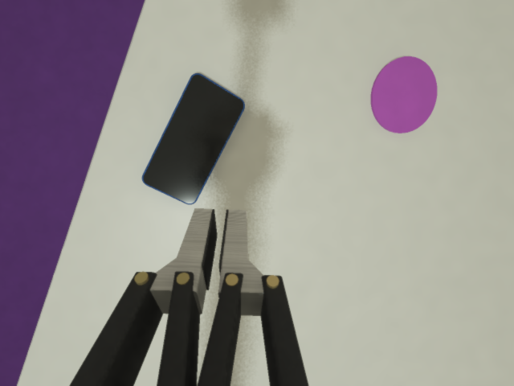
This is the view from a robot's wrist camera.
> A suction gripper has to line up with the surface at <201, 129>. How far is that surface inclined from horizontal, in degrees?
0°
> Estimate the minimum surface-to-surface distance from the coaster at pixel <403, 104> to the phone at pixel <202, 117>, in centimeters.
17 cm
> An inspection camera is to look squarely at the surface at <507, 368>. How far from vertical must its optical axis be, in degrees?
0°
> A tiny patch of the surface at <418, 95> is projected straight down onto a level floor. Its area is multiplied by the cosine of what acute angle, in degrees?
0°
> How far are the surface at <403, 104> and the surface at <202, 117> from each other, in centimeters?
26 cm
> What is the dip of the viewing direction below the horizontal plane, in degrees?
75°
